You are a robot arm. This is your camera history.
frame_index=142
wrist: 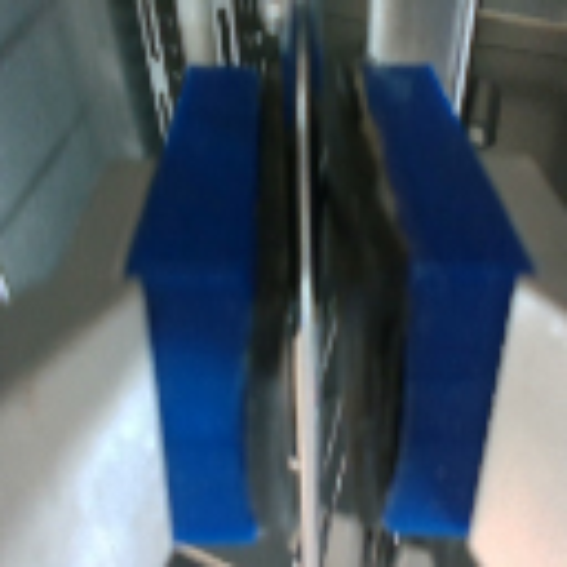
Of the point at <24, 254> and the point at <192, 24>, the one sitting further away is the point at <192, 24>.
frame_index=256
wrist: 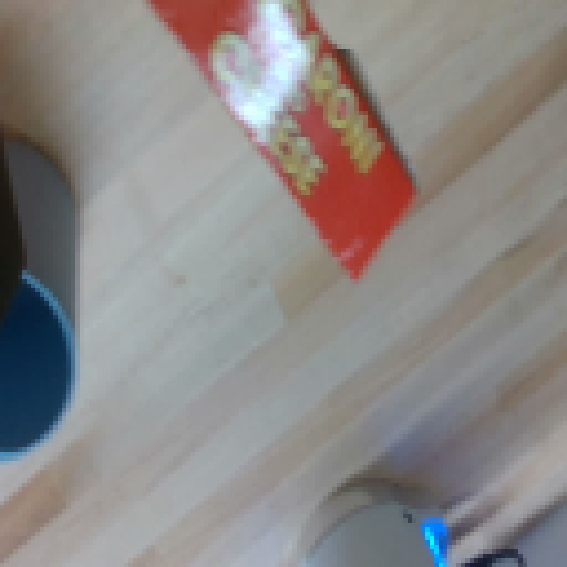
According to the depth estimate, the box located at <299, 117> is 18.8 cm from the camera.
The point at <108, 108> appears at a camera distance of 32.5 cm.
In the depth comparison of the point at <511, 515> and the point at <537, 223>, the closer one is the point at <537, 223>.
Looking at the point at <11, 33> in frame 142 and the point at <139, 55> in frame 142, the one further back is the point at <139, 55> in frame 142.
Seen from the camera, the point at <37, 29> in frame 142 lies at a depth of 13.2 cm.
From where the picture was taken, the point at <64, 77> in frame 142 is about 14.5 cm away.
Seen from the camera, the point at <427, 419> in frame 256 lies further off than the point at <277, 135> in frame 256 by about 32.8 cm.
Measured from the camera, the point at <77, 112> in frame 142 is 15.2 cm away.
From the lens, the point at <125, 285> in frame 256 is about 37.3 cm away.
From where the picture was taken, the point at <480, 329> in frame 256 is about 48.9 cm away.
